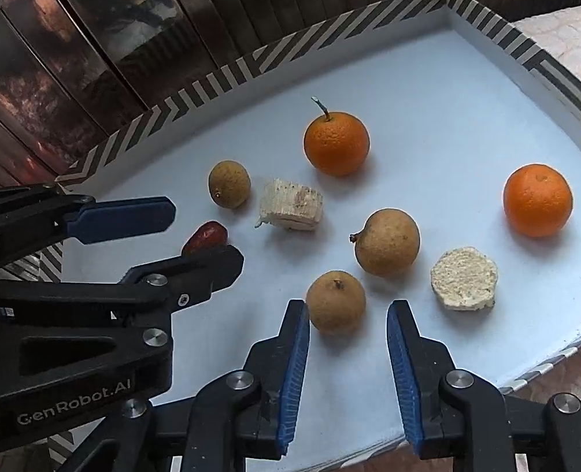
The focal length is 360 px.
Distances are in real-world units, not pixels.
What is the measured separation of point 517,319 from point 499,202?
0.057m

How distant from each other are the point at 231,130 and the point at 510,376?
21.6cm

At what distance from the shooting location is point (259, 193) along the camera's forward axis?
199mm

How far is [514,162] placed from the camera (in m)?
0.151

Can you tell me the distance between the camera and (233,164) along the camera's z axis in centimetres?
18.7

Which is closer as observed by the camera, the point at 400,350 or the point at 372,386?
the point at 400,350

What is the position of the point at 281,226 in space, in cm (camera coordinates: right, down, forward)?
(-0.5, -0.5, 17.5)

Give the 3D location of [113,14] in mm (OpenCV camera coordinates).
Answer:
(-145, -166, 211)

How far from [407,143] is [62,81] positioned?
0.279 metres

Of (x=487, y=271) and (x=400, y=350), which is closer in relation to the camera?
(x=400, y=350)

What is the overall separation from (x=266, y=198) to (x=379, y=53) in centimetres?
14.2

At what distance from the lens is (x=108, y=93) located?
0.264 metres

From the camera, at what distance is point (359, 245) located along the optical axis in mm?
141

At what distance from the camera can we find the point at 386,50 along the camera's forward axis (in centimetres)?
21.9

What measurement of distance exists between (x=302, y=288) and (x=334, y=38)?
6.44 inches

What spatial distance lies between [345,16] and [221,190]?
13.8 cm

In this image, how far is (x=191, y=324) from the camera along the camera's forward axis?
17.8 centimetres

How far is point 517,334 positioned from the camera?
4.70 inches

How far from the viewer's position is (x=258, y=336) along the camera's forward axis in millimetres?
161

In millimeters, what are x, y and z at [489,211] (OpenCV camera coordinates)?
(92, -11, 146)

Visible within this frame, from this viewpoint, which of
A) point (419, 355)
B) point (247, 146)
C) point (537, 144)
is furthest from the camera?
point (247, 146)

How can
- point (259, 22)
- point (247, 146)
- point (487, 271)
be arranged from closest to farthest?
point (487, 271)
point (247, 146)
point (259, 22)
